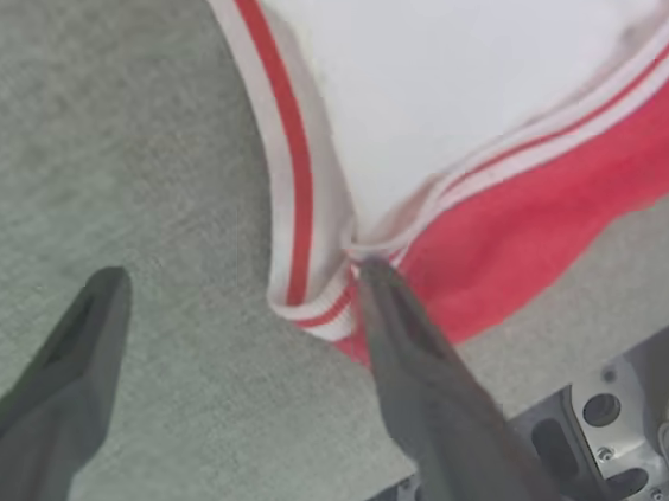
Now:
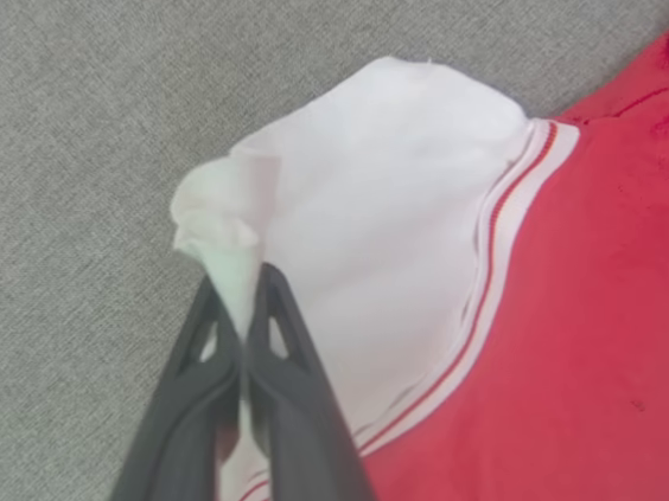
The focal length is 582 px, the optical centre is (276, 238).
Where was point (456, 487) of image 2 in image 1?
out of view
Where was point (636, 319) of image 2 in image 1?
out of view
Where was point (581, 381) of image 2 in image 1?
out of view
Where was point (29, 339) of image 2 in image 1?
out of view
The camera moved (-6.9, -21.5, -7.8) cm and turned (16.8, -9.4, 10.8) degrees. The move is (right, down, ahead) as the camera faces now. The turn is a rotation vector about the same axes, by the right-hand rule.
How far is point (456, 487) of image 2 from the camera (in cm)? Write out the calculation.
Same point in image 1: out of view, so can't triangulate
Depth by eye ~ 19.6 cm
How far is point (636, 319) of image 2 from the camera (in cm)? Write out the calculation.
Same point in image 1: out of view, so can't triangulate
Depth by eye ~ 19.5 cm
